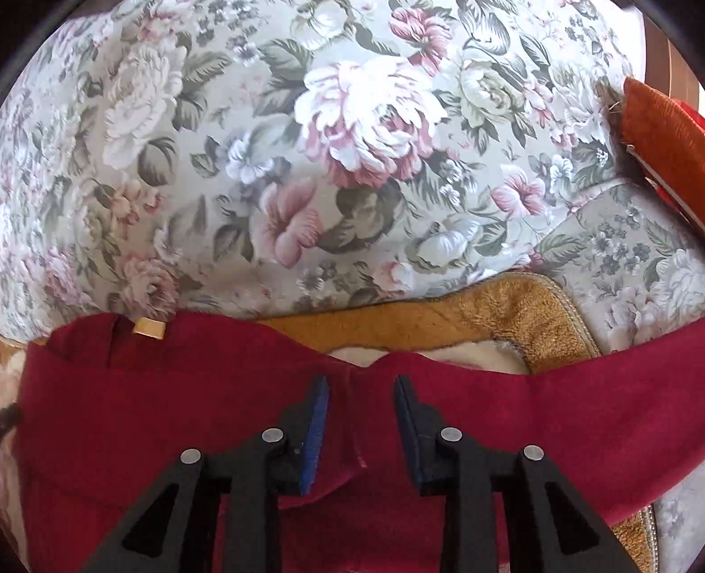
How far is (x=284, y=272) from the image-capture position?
225 mm

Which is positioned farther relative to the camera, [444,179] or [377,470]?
[444,179]

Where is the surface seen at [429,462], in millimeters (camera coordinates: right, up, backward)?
(22, -50, -65)

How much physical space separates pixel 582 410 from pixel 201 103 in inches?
14.57

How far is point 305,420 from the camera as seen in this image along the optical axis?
83 millimetres

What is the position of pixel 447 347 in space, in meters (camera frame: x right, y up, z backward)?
(0.074, -0.047, -0.201)

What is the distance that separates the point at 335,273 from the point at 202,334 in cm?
12.8

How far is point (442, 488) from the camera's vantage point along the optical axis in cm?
6.0

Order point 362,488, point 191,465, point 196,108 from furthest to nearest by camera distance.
point 196,108 > point 362,488 > point 191,465

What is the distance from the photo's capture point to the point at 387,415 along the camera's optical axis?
13.2 centimetres

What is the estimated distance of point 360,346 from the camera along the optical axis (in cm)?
21.5

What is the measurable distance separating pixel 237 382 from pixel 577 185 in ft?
1.16

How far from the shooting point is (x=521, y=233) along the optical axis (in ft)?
0.71

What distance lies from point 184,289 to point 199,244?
0.05 meters

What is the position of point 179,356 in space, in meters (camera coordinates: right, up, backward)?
(-0.148, -0.057, -0.197)

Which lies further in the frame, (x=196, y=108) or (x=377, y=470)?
(x=196, y=108)

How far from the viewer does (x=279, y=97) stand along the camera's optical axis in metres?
0.18

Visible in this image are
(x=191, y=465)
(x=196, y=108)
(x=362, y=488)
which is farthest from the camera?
(x=196, y=108)

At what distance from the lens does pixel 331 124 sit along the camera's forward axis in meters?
0.19

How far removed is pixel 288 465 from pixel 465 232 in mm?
214

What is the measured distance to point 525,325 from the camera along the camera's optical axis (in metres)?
0.19

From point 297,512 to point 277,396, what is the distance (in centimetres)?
7.6

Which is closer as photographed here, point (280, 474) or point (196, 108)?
point (280, 474)
